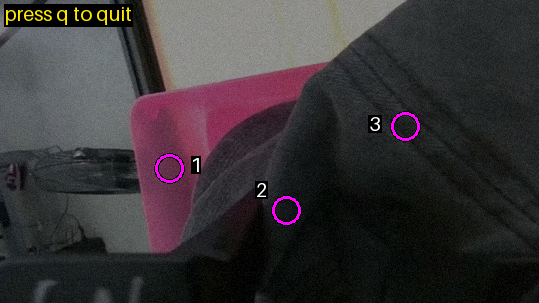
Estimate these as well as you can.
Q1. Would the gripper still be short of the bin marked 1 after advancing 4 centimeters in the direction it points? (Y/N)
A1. Y.

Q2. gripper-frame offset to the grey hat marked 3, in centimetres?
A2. 3 centimeters to the right / 4 centimeters up / 3 centimeters back.

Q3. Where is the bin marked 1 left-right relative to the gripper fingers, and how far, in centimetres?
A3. 9 centimeters to the left.

